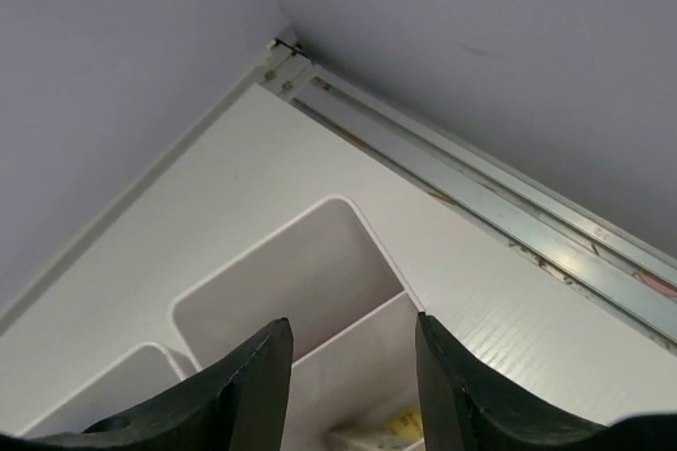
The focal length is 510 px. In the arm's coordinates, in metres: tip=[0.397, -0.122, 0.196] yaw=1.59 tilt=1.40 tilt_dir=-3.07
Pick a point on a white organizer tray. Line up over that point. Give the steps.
White organizer tray: pixel (323, 274)
Where the gripper would land: (460, 435)
Offset right in the picture ≈ -0.042 m
Offset up in the picture ≈ 0.062 m
Picture right, in the arm's axes = (cos(yaw), sin(yaw)) = (cos(1.59), sin(1.59)) = (-0.019, 1.000)
Picture up, in the arm's axes = (-sin(yaw), cos(yaw)) = (-1.000, -0.019)
Move = offset right · picture right + offset up · picture up = -0.042 · (-0.019, 1.000) + 0.062 · (-1.000, -0.019) = (-0.061, -0.043) m
Goal = tip + move = (0.397, -0.122) + (-0.061, -0.043) = (0.336, -0.165) m
Distance to move = √((-0.061)² + (-0.043)²) = 0.075 m
Already lined up (within 0.02 m)? 0.075 ≥ 0.02, so no
